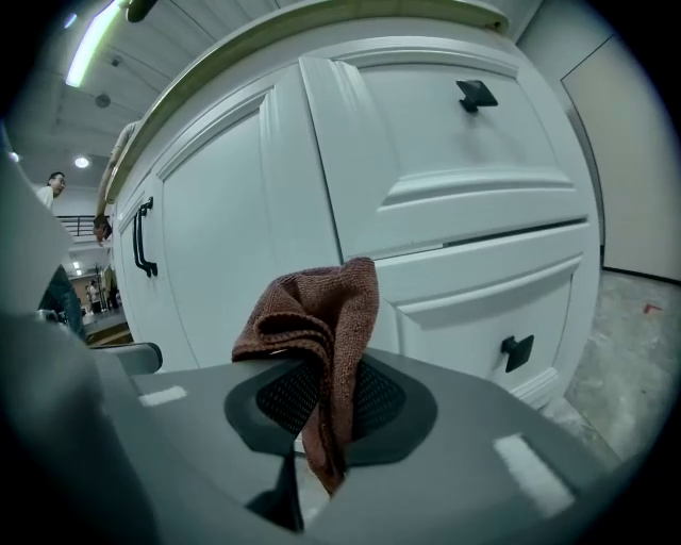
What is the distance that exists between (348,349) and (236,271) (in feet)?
0.39

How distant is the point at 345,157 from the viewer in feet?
0.34

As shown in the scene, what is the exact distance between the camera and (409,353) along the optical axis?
112 millimetres

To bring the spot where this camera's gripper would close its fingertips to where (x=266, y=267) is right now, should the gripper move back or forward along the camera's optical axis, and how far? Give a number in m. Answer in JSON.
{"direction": "forward", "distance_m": 0.020}

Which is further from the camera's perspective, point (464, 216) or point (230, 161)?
point (230, 161)

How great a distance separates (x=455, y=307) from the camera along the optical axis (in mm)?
102

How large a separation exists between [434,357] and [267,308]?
5.11 inches

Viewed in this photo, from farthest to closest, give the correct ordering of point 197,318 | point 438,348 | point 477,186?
point 197,318
point 438,348
point 477,186

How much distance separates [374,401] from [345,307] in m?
0.05

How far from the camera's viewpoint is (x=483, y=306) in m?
0.10

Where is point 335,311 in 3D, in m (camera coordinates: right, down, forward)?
(-0.003, 0.026, 0.091)

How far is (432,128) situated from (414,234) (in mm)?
87

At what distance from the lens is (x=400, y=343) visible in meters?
0.11

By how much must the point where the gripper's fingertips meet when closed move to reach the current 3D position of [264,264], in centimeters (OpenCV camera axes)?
(-5.6, -5.5, 2.0)

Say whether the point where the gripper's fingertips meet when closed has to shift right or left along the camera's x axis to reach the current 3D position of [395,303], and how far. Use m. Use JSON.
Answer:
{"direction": "right", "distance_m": 0.046}

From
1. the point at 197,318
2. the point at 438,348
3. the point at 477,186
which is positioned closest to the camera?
the point at 477,186

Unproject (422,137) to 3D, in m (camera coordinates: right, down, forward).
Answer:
(0.061, -0.096, 0.092)

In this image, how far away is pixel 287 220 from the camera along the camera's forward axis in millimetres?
117

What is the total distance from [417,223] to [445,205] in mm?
23

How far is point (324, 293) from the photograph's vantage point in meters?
0.09

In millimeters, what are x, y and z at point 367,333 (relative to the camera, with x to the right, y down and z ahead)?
(15, 35, 81)

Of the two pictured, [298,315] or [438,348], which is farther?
[438,348]

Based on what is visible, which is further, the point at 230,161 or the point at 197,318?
the point at 197,318

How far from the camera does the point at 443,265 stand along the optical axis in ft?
0.33

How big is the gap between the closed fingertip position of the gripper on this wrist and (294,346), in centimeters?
3.3

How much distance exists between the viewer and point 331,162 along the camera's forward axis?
10.5 cm

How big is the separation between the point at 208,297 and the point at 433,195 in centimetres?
22.9
